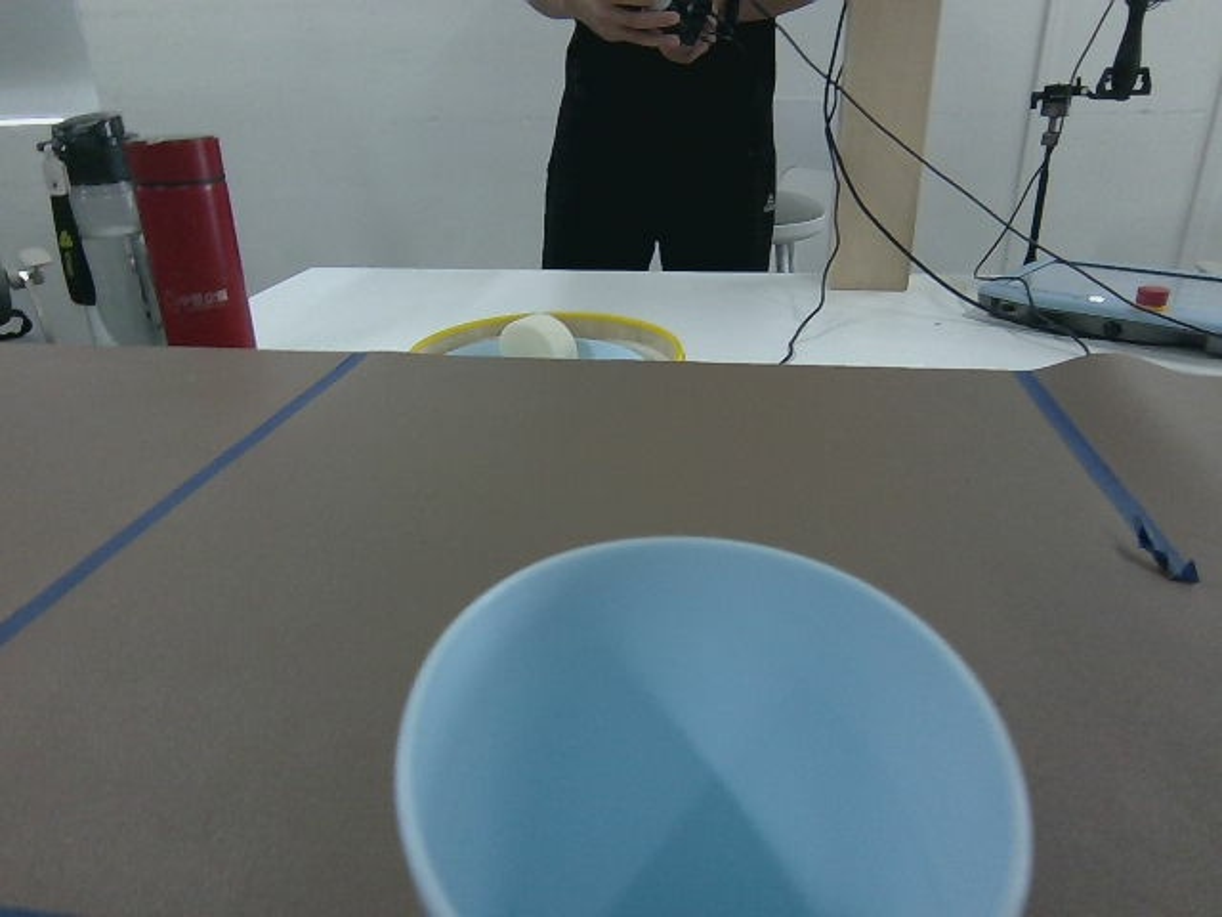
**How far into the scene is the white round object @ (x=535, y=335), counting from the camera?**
72.4 centimetres

